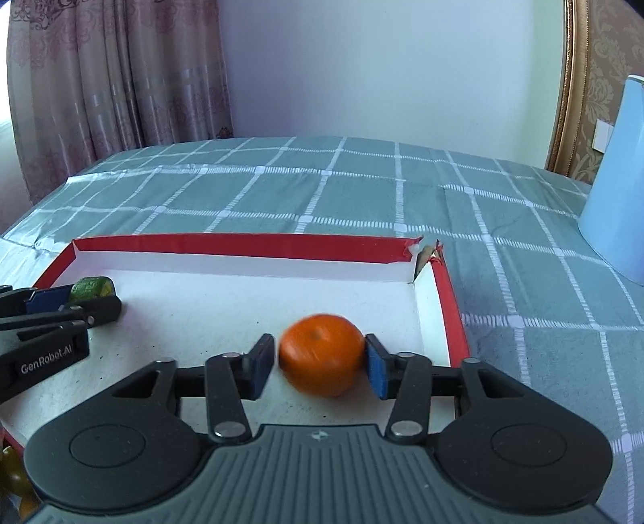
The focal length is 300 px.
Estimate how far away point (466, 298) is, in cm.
20.9
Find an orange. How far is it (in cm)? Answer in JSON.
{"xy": [320, 353], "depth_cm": 12.2}
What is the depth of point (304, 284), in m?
0.22
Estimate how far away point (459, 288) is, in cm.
21.7
